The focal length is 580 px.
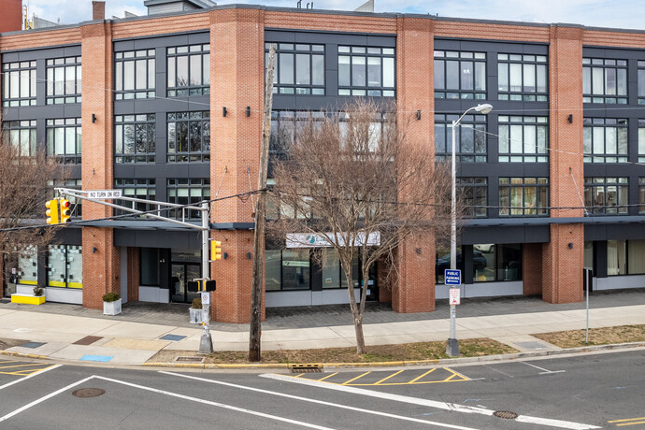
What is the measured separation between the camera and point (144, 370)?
1990cm

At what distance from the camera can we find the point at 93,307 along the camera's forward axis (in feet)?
97.1

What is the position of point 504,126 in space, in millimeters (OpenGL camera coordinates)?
(9765, 4831, -31967)

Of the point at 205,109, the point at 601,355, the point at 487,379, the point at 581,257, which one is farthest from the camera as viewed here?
the point at 581,257

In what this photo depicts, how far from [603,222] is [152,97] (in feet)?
83.3

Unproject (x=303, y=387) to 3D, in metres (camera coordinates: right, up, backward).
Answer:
(-0.64, -5.30, -18.35)

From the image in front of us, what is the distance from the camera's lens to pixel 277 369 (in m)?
20.5

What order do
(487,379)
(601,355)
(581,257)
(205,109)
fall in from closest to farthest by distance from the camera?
(487,379)
(601,355)
(205,109)
(581,257)

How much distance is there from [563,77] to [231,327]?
22029mm

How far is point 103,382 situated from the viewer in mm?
18046

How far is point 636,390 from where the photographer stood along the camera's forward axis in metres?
18.7

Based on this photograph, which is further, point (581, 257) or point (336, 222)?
point (581, 257)

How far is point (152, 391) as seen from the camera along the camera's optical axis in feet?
57.0

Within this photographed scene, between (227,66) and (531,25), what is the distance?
16.8 metres

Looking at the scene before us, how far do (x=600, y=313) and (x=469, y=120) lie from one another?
11448 mm

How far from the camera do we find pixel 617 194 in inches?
1353

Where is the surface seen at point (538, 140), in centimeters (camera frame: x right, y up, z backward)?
(1177, 413, -3259)

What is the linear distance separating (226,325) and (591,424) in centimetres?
1555

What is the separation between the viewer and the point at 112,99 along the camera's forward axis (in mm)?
29296

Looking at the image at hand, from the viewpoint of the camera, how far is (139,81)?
2908cm

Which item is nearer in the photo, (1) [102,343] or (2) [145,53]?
(1) [102,343]

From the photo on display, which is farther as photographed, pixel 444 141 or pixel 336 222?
pixel 444 141

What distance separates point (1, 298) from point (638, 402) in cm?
3040
